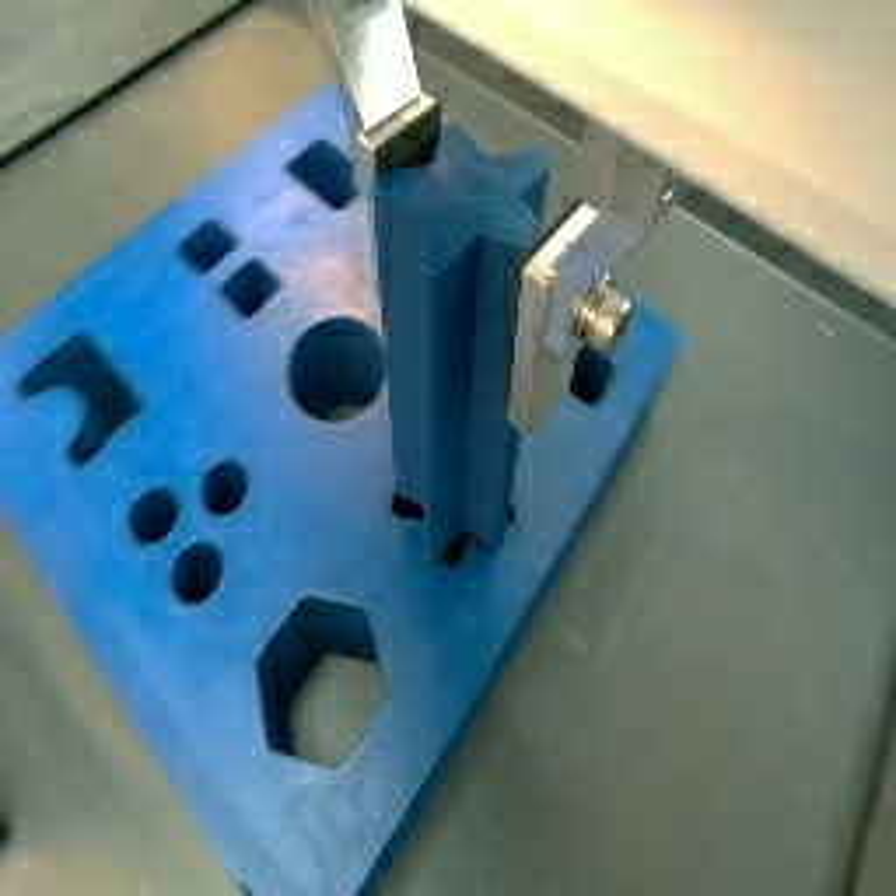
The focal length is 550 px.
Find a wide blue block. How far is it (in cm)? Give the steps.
Location: (197, 453)
Endpoints: (36, 315), (512, 643)
Apparent size = sqrt((512 - 36)**2 + (643 - 315)**2) = 578 px
True size ~ 23.4 cm
Distance from the camera = focal length * true size / apparent size = 550 * 23.4 / 578 = 22.3 cm
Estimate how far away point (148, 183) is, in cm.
35.6
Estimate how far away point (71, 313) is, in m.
0.24
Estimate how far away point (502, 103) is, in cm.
39.9
